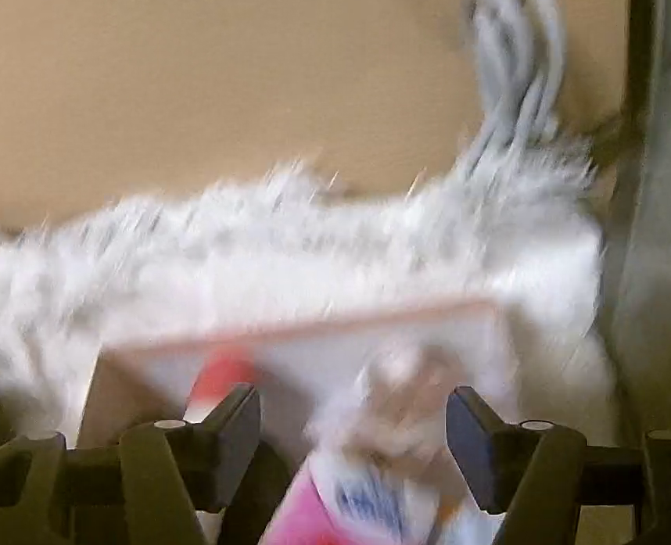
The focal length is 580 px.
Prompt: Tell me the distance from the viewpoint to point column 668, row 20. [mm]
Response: It's roughly 171 millimetres from the lens.

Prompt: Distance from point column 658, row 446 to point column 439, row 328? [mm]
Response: The distance is about 189 millimetres.

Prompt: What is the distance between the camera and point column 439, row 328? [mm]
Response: It's roughly 267 millimetres from the lens.

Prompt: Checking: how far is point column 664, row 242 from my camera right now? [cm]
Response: I'd estimate 21 centimetres.

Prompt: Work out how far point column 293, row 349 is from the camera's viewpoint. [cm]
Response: Roughly 27 centimetres.

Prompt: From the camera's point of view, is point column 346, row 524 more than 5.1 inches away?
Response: Yes.

